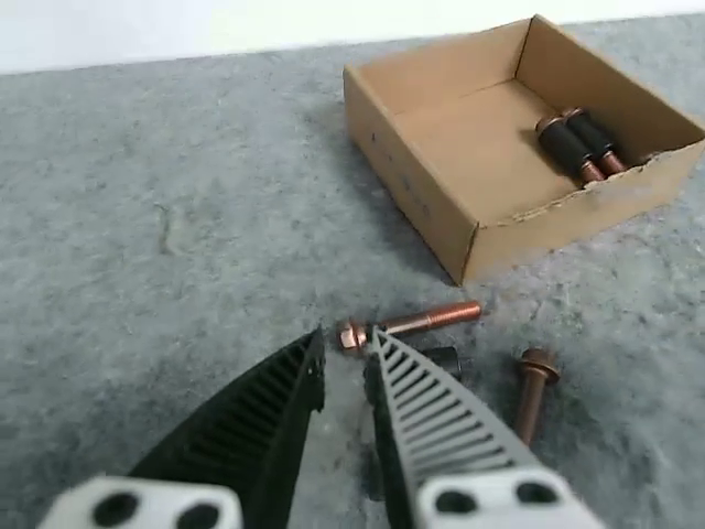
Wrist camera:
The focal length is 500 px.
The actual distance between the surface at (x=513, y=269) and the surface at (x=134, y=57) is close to 0.338 meters.
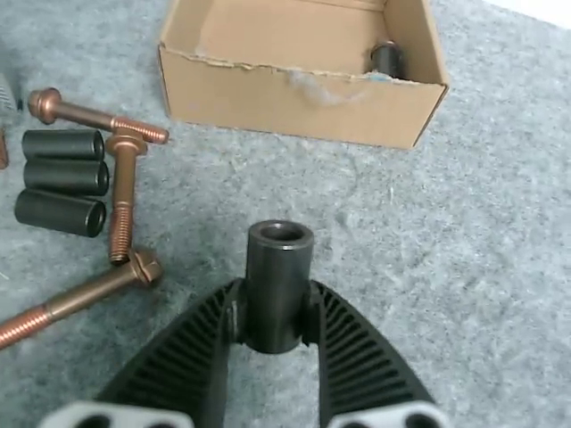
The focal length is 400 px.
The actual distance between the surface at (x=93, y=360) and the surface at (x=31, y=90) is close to 0.169 meters.
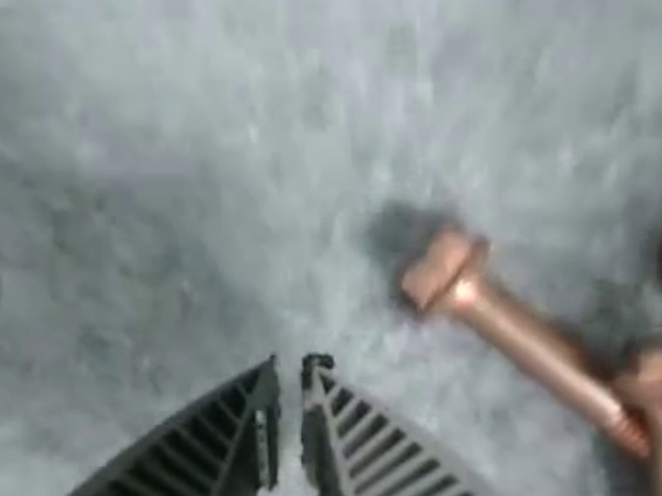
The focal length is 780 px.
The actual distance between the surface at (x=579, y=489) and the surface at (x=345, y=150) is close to 0.075 meters.
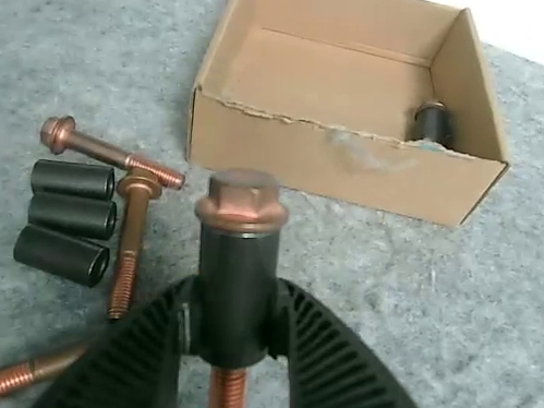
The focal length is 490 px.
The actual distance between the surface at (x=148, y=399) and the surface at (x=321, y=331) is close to 0.040 meters.
